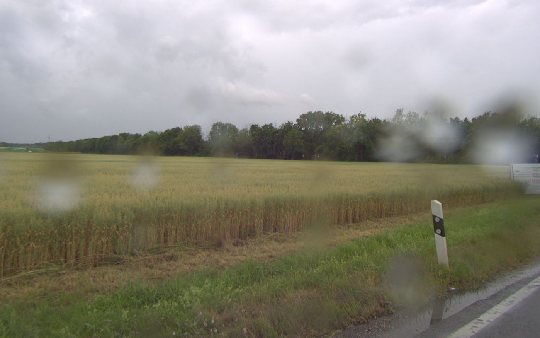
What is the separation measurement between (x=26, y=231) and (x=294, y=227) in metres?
6.14

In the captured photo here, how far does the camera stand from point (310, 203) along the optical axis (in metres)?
10.6

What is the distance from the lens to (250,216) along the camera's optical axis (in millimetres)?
8881

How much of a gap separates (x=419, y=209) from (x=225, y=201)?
28.3 ft

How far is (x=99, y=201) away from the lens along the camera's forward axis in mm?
7469

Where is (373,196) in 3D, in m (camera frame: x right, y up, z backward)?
(3.33, -0.85, -12.82)

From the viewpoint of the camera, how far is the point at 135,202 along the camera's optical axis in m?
7.41

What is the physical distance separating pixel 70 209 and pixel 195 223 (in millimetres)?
2427

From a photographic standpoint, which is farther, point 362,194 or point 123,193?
point 362,194

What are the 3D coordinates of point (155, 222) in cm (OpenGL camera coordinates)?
(-225, -100, -738)

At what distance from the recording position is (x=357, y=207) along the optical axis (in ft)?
39.0

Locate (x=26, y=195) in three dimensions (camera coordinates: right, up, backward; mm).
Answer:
(-5014, -517, -7533)

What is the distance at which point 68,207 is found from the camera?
6359 millimetres

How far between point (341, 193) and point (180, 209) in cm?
547

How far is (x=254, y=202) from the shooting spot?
9050mm

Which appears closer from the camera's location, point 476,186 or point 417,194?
point 417,194

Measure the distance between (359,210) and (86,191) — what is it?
25.5 feet

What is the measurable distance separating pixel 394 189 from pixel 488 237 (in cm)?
633

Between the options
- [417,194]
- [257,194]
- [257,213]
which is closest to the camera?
[257,213]

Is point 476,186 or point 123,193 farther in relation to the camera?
point 476,186

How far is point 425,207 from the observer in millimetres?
14598

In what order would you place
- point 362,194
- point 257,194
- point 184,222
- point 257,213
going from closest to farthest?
point 184,222 → point 257,213 → point 257,194 → point 362,194

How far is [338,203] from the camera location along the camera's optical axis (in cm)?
1162
